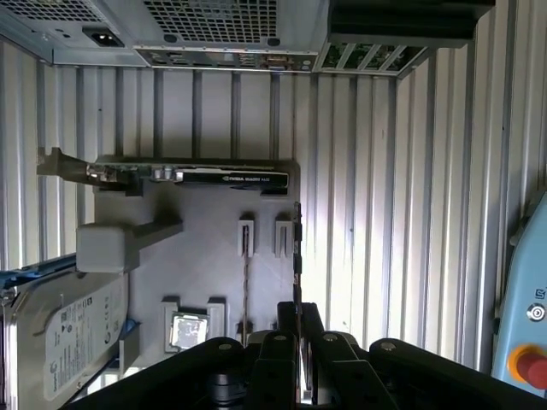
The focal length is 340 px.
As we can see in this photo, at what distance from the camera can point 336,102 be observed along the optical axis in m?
0.337

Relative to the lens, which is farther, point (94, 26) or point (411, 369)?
point (94, 26)

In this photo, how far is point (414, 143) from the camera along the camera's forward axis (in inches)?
13.45

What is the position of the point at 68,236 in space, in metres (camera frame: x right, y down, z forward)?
(-0.210, 0.028, 0.342)

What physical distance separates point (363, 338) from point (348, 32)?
0.291 metres

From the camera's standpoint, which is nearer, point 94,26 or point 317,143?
point 94,26

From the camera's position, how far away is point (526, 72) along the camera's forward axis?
34.0cm

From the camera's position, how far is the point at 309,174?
1.117ft

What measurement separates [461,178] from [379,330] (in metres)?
0.179

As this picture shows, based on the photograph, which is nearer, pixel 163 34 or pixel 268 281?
pixel 163 34

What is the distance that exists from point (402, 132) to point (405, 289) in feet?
0.530

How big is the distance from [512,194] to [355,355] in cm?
33.7

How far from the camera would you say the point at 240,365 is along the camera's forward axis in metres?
0.106

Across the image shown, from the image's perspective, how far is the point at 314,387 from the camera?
11.6 centimetres

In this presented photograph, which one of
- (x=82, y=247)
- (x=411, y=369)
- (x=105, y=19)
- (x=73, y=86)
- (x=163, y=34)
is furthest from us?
(x=73, y=86)

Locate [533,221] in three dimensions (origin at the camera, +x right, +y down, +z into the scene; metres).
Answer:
(0.246, 0.012, 0.316)

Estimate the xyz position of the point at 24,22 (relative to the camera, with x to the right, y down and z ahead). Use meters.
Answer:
(-0.203, -0.152, 0.273)

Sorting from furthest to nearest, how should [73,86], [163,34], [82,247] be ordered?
[73,86], [163,34], [82,247]

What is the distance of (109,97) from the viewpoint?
335 millimetres

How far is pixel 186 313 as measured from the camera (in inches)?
13.19

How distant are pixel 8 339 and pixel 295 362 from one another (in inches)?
7.50

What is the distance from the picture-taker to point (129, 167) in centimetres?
27.5

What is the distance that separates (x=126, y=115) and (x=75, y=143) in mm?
59
